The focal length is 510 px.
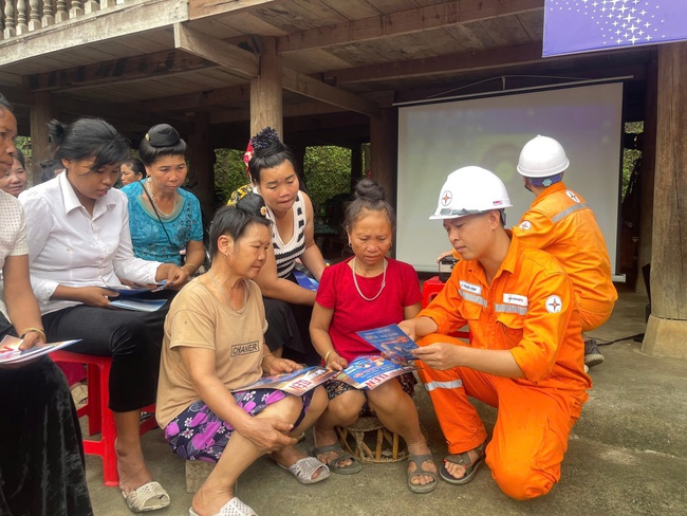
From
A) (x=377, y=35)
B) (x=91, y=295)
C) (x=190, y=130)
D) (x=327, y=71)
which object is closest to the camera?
(x=91, y=295)

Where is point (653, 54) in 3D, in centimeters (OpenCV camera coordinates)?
(353, -231, 579)

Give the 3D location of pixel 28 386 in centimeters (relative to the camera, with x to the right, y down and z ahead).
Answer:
(-98, 40, 158)

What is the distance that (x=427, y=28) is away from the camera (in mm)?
4324

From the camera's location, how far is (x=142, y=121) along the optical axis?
8750 mm

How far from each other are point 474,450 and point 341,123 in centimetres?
835

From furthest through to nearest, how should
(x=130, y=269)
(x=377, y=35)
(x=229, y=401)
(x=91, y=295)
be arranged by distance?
(x=377, y=35)
(x=130, y=269)
(x=91, y=295)
(x=229, y=401)

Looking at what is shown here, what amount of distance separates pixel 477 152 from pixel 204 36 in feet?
13.2

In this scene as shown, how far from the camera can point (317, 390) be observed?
2.11 meters

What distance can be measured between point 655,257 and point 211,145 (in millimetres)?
7962

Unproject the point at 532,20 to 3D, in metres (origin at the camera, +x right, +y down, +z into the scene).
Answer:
(1.74, -2.18, 4.68)

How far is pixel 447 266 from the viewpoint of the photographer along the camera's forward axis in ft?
23.7

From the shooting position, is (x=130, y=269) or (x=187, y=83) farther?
(x=187, y=83)

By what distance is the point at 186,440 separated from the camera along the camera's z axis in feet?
6.39

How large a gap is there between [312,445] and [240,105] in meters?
7.26

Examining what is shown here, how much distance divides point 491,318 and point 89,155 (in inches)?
72.6

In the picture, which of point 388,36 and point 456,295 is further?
point 388,36

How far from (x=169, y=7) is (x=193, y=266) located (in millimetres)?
2598

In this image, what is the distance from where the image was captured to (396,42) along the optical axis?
5309mm

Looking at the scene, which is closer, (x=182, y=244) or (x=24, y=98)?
(x=182, y=244)

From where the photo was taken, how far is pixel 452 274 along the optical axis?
2.38 m

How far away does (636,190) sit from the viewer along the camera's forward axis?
744 centimetres

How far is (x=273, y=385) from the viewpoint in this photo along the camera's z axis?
2010 mm
